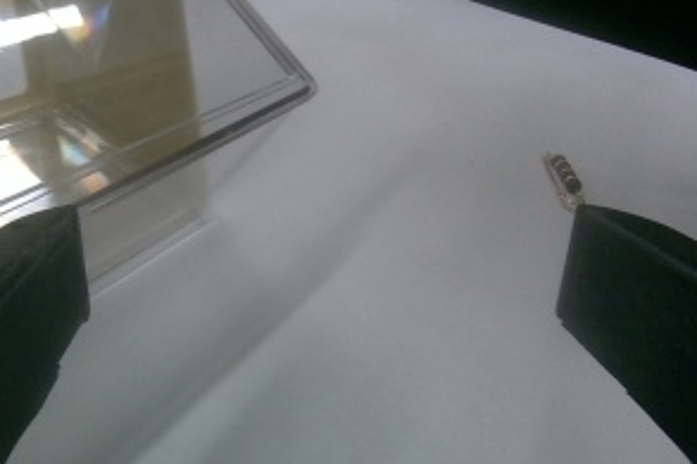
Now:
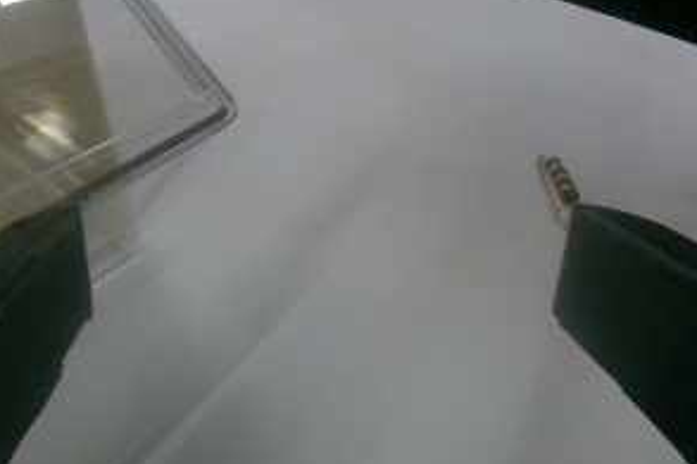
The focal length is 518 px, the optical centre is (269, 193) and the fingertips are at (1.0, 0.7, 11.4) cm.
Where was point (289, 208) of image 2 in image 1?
[335, 190]
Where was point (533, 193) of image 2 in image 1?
[541, 183]
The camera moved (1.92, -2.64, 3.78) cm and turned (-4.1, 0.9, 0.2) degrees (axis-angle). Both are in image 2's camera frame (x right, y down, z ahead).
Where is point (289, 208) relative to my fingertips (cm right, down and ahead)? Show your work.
Match in image 1: (335, 190)
Lens distortion: small
With the camera's turn undone = (335, 190) rotated by (4.1, -0.9, -0.2) degrees = (327, 153)
Parallax in y = 153 − 208 = -55 px
Pixels from centre = 153 − 193 = -40 px
Depth = (focal length × move down − pixels from centre × move ahead) ÷ parallax = (518 × (-2.64) − (-40) × 3.78) ÷ (-55) = (-1367.52 − (-151.2)) ÷ (-55) = -1216.32 ÷ (-55) = 22.1 cm
Right of the camera = (x − centre x) × depth ÷ focal length = (289 − 269) × 22.1 ÷ 518 = 0.9 cm
Down from the camera = (y − centre y) × depth ÷ focal length = (208 − 193) × 22.1 ÷ 518 = 0.6 cm
Offset = (right, down, depth) − fingertips = (0.9, 0.6, 22.1) − (1.0, 0.7, 11.4) = (-0.1, -0.1, 10.7) cm
Would closing now pinch that exact spot? no
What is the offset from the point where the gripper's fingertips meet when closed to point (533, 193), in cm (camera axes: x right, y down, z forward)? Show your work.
Match in image 1: (541, 183)
Lens distortion: small
With the camera's turn undone = (541, 183) rotated by (4.1, -0.9, -0.2) degrees = (532, 145)
Parallax in y = 145 − 193 = -48 px
Pixels from centre = 145 − 193 = -48 px
Depth = (focal length × move down − pixels from centre × move ahead) ÷ parallax = (518 × (-2.64) − (-48) × 3.78) ÷ (-48) = (-1367.52 − (-181.44)) ÷ (-48) = -1186.08 ÷ (-48) = 24.7 cm
Right of the camera ≈ 12.7 cm
Down from the camera ≈ 0.0 cm
Offset = (right, down, depth) − fingertips = (12.7, 0.0, 24.7) − (1.0, 0.7, 11.4) = (11.7, -0.7, 13.3) cm
Would closing now pinch that exact spot? no
